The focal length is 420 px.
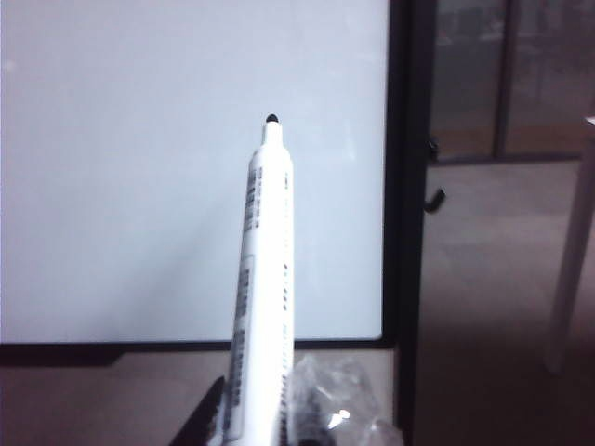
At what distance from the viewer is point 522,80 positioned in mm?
2694

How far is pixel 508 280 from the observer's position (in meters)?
1.776

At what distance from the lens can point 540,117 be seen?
9.130 feet

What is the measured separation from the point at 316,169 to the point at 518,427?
3.684 ft

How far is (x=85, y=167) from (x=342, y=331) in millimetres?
326

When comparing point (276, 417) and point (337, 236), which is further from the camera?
point (337, 236)

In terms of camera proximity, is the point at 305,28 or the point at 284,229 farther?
the point at 305,28

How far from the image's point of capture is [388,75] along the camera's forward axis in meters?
0.369

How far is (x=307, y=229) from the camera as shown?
1.433ft

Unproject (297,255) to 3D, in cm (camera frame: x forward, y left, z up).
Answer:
(45.1, 0.6, -3.6)

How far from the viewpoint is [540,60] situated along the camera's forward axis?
2.640m

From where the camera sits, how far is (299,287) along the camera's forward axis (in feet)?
1.536

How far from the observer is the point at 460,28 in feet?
8.476

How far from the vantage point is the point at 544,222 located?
87.41 inches

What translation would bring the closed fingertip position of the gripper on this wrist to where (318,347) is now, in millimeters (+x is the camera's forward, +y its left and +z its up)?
(399, -27, -111)

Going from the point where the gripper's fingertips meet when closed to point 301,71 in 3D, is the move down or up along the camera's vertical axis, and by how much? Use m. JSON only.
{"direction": "up", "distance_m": 0.169}

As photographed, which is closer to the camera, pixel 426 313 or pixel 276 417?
pixel 276 417

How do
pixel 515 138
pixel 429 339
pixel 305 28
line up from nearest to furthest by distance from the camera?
pixel 305 28 → pixel 429 339 → pixel 515 138

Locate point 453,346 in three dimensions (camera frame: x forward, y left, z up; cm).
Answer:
(145.5, -51.5, -42.7)

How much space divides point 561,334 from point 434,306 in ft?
1.504

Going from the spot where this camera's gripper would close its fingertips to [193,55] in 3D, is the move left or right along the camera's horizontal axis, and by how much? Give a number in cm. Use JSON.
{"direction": "left", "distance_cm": 8.6}

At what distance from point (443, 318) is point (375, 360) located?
3.940 ft

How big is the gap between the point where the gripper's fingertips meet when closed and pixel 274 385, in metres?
0.007

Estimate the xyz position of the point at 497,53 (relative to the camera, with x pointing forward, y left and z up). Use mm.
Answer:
(2633, -1208, 1043)

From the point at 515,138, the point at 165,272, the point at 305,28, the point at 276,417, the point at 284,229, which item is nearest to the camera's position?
the point at 276,417

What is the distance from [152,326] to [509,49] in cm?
282.6

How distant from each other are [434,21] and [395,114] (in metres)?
0.079
